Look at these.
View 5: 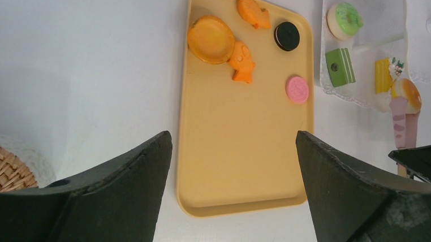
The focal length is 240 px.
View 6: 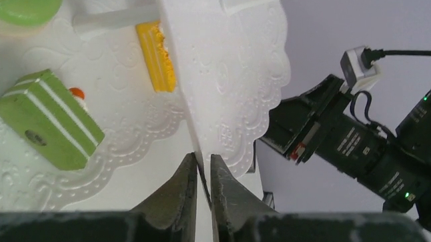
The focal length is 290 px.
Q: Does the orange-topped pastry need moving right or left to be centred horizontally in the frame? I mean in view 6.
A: Right.
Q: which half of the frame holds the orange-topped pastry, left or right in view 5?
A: Right.
